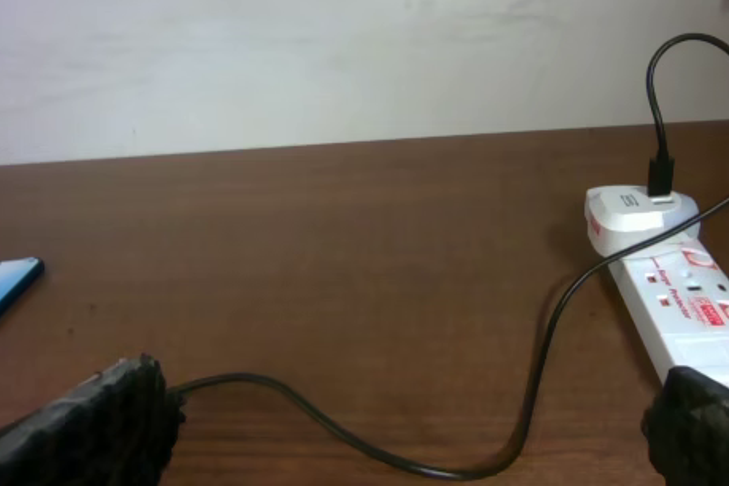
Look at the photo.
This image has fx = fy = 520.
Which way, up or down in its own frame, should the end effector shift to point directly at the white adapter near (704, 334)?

down

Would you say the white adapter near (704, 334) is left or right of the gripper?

right

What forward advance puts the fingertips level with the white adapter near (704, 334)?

15.9cm

